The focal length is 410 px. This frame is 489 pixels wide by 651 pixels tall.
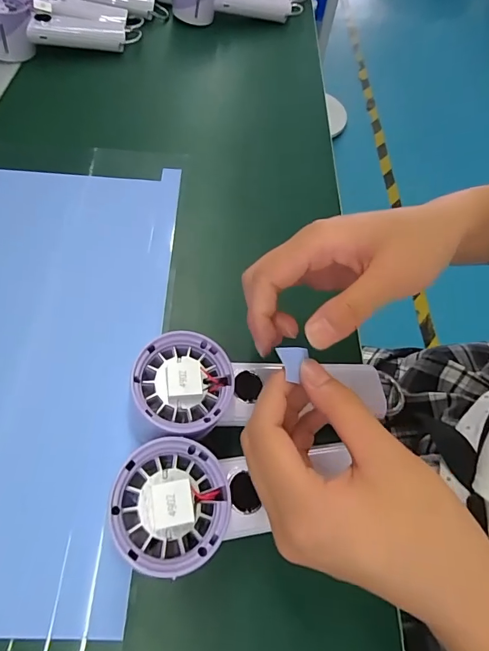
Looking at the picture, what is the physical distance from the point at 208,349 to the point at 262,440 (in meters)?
0.088

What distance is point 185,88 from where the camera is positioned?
21.15 inches

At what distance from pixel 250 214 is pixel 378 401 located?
0.345 m

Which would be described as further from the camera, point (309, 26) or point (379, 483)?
point (309, 26)

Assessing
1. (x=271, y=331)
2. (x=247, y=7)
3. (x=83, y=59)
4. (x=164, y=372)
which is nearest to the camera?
(x=271, y=331)

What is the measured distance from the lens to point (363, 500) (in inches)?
7.36

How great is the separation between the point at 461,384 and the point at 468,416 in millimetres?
38

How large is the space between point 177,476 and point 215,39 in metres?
0.594

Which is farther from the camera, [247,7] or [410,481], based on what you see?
[247,7]

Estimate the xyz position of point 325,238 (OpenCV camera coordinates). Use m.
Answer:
(0.043, -0.048, 0.217)

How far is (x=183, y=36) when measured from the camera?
1.796 ft

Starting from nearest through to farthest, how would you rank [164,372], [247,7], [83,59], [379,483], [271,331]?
1. [379,483]
2. [271,331]
3. [164,372]
4. [83,59]
5. [247,7]

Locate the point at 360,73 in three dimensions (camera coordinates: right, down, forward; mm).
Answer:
(529, -1165, 1770)

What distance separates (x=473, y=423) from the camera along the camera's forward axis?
370mm

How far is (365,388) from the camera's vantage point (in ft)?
1.022

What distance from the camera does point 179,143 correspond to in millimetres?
540

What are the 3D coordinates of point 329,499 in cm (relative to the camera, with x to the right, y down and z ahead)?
(3.5, 7.1, 18.5)

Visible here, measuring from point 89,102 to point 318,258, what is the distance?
451 millimetres

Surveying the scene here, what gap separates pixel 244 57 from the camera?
1.820 feet

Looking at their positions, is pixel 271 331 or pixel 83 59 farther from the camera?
pixel 83 59

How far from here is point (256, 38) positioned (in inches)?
22.26

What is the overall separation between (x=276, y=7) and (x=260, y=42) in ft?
0.223

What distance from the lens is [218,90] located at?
0.546 meters
